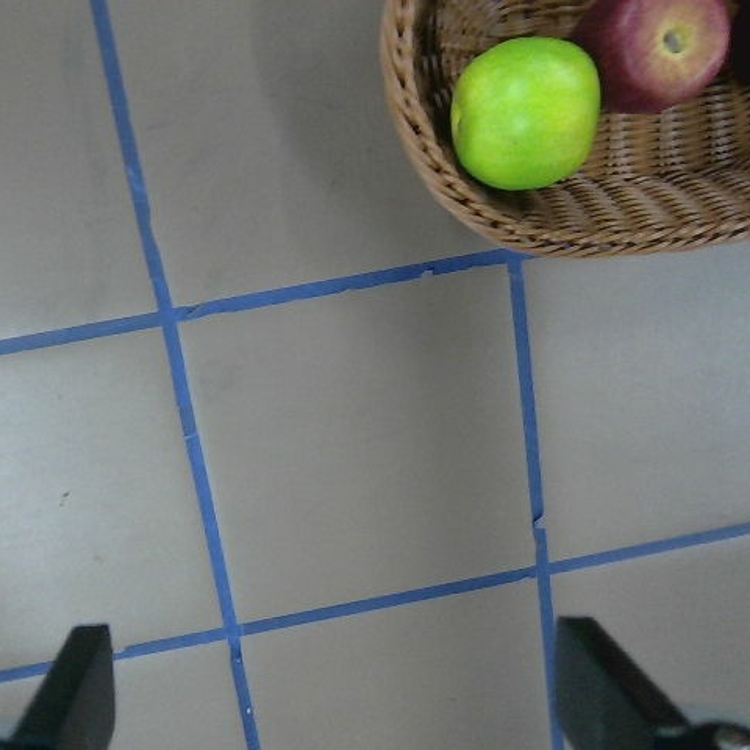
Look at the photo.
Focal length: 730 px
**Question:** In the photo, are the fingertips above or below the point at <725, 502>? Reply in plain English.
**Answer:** The fingertips appear below the point at <725, 502> in the photo.

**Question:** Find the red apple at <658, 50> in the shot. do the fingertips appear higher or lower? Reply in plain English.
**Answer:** The fingertips are lower in the shot.

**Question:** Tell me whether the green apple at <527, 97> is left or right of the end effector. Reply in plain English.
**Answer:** Right, as far as I can tell.

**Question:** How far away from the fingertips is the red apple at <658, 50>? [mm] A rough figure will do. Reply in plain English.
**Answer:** Distance is 385mm.

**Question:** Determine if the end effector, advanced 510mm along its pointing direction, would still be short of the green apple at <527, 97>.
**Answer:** No.

